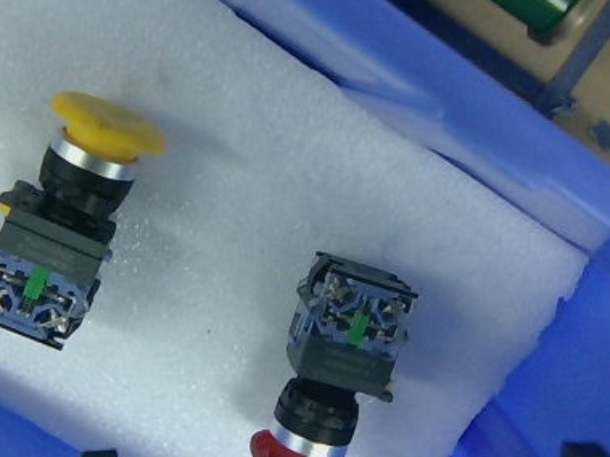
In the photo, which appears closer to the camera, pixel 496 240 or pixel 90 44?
pixel 90 44

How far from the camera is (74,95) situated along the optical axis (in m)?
0.237

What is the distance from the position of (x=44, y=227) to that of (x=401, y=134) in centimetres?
12.8

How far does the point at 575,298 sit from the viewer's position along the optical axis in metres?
0.294

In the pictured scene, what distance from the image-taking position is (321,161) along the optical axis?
27.0 cm

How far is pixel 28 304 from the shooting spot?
0.240 meters

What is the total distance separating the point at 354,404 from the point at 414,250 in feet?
0.200

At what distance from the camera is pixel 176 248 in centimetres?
27.1

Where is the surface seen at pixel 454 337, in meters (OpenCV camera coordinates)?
(0.058, 0.042, 0.292)

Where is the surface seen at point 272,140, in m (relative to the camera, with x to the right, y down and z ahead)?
(-0.012, -0.031, 0.266)

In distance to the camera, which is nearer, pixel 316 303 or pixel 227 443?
pixel 316 303

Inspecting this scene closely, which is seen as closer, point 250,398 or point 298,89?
point 298,89

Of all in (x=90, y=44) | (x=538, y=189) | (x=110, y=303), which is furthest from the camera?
(x=110, y=303)

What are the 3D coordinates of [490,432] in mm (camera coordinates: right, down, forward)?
(72, 79, 296)

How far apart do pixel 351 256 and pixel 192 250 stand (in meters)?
0.059

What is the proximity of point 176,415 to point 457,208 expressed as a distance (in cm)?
13.2

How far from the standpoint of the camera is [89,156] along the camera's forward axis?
23.0 centimetres

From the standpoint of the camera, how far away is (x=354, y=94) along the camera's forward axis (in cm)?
24.9

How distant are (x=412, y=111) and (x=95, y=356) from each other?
15.9 centimetres

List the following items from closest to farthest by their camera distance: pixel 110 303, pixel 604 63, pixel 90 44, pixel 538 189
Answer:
pixel 538 189 < pixel 90 44 < pixel 110 303 < pixel 604 63

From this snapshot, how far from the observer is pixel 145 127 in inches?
9.64

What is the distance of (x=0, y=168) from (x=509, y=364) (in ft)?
0.671

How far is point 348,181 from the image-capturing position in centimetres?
27.3
